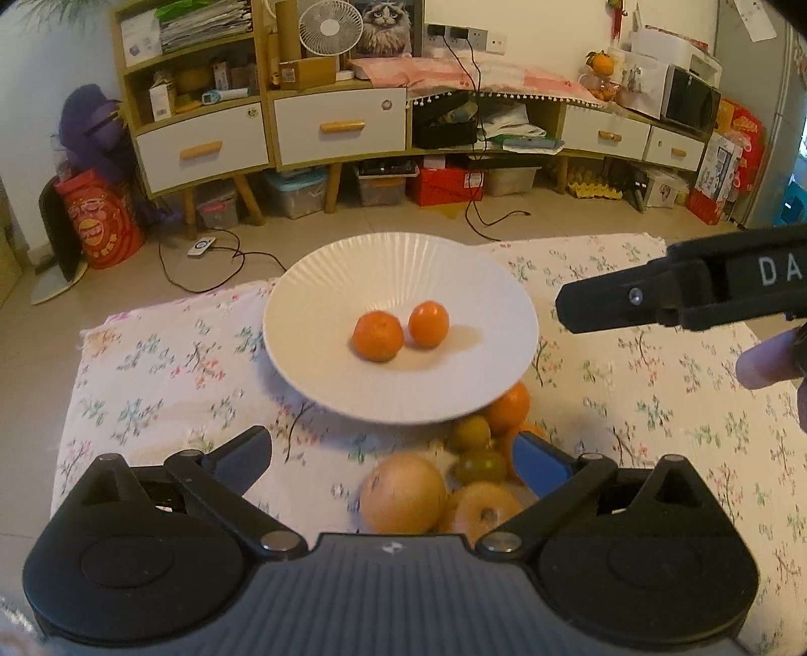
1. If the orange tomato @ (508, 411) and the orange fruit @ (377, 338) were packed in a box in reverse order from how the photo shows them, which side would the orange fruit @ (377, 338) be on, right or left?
right
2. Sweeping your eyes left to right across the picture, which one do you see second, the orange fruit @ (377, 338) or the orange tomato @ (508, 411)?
the orange tomato
